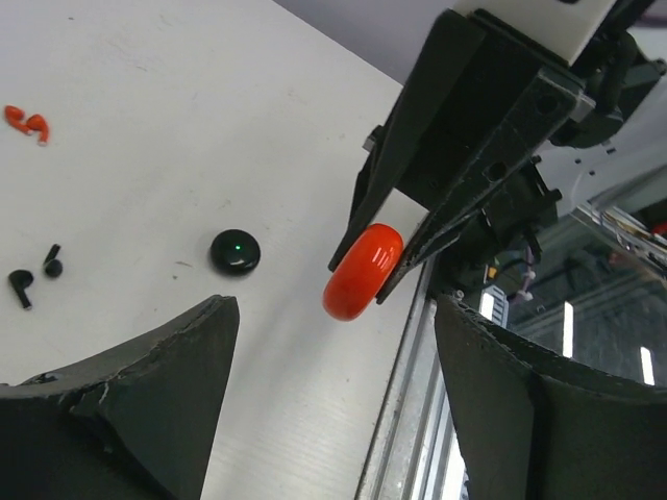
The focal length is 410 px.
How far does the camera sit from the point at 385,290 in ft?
0.630

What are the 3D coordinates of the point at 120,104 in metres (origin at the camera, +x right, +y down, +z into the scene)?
(-0.236, -0.166, 0.448)

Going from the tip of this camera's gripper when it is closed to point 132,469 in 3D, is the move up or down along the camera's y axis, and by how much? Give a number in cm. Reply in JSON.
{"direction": "down", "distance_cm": 2.3}

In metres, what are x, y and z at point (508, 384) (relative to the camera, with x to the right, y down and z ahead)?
(0.036, 0.027, 0.083)

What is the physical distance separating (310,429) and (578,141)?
0.314m

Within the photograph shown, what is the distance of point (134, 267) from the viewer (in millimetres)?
369

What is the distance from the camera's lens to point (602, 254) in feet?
2.292

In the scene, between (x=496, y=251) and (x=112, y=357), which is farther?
(x=496, y=251)

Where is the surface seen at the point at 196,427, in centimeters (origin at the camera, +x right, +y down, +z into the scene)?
(-3.7, 4.7, 10.9)

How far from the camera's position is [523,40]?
0.570 ft

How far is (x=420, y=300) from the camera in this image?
0.483 m

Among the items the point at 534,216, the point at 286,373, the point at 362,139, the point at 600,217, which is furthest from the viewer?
the point at 600,217

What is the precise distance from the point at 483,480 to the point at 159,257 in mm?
351

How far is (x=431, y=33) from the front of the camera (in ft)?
0.567

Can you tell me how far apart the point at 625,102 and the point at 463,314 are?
0.856 feet

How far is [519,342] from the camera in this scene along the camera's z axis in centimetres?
9.8

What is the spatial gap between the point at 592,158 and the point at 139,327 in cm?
45.8

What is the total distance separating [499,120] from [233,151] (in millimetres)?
353

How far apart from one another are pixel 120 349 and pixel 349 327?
0.345m

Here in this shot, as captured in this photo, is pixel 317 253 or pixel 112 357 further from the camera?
pixel 317 253

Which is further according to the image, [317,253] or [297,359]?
[317,253]

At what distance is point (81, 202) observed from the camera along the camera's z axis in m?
0.378

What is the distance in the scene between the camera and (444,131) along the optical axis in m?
0.210

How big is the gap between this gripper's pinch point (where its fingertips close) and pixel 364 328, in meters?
0.293

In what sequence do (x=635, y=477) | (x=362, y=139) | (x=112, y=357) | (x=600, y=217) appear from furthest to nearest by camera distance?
(x=600, y=217)
(x=362, y=139)
(x=112, y=357)
(x=635, y=477)

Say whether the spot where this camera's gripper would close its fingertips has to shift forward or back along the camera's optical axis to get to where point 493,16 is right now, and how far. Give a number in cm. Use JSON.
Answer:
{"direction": "forward", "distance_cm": 2.4}

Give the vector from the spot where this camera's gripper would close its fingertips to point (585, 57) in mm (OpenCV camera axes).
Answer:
(151, -136, 94)
